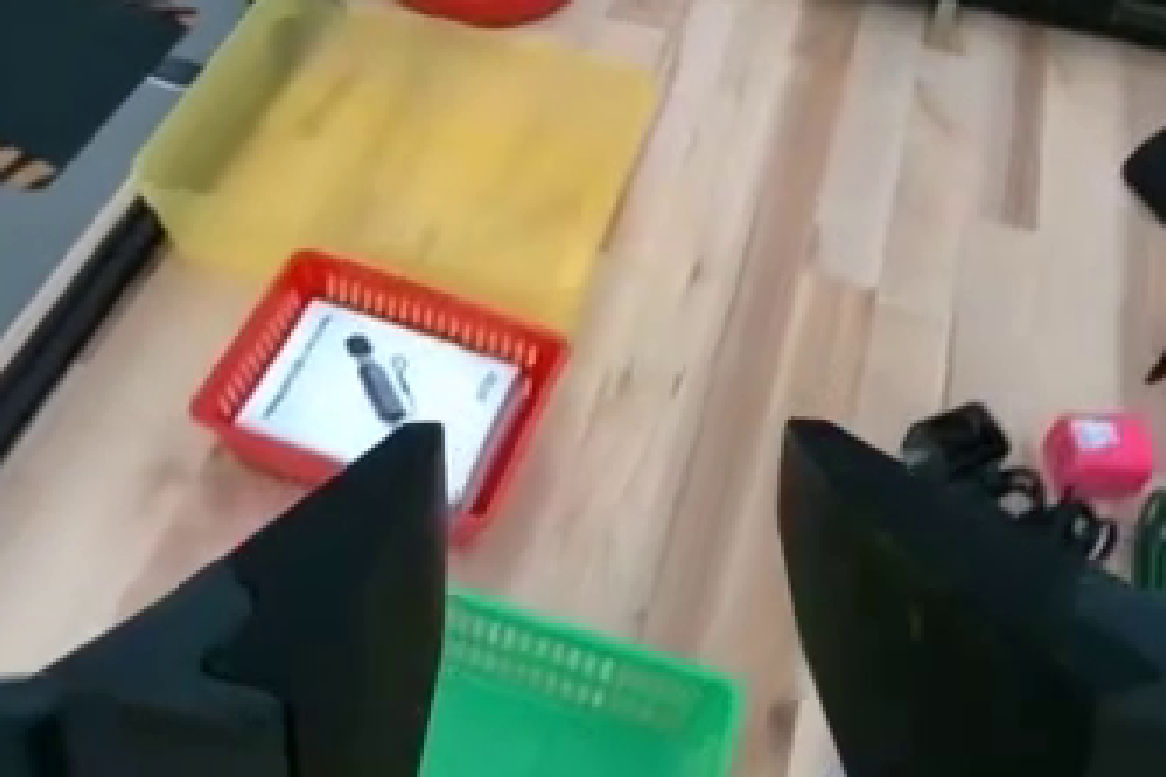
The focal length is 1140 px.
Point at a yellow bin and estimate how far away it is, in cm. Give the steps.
Position in the image: (386, 138)
Edges: (175, 110), (614, 203)
Size in pixels = sqrt((614 - 175)**2 + (203 - 110)**2) = 449 px
Real size ~ 26.4 cm
Depth = focal length * real size / size in pixels = 1140 * 26.4 / 449 = 67.0 cm
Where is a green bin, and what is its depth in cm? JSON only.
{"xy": [579, 722], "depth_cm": 49.2}
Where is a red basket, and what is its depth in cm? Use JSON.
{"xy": [330, 281], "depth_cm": 58.9}
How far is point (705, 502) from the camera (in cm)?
56.6
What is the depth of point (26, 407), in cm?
57.6
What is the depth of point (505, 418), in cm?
55.4
